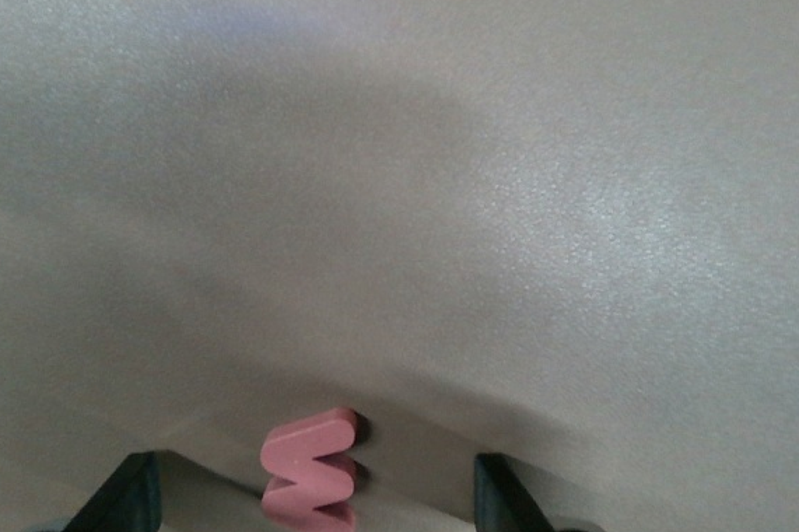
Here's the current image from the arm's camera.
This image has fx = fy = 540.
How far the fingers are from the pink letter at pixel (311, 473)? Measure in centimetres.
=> 2.8
